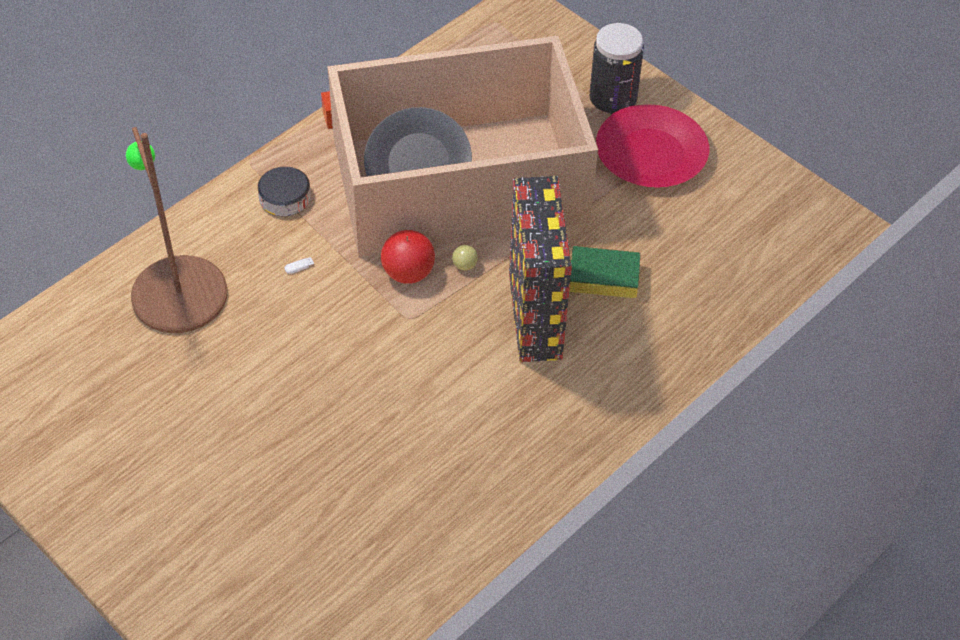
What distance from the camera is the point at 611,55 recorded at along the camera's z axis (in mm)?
2599

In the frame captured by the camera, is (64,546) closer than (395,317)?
Yes

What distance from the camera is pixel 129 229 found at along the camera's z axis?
357.3cm

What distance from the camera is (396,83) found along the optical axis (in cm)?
256.6

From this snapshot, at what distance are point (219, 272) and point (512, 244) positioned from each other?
18.32 inches

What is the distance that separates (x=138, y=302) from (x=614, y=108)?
86.6 centimetres

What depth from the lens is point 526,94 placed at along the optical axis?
8.690ft

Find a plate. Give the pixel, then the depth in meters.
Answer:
[652,145], 2.657 meters

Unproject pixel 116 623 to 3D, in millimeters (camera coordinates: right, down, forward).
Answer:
(-489, 408, 2118)

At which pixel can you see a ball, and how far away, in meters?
(465, 257), 2.463 meters

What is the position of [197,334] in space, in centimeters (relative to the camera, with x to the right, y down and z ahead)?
(-43.2, 2.2, 241.1)

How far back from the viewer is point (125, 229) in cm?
357.3

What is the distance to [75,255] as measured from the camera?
3.525 m

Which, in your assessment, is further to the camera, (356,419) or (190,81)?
(190,81)

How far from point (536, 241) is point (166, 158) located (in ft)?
5.587

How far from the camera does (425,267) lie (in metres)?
2.432

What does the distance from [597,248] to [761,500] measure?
1.808 ft

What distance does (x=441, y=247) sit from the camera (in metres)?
2.521

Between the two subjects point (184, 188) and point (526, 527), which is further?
point (184, 188)
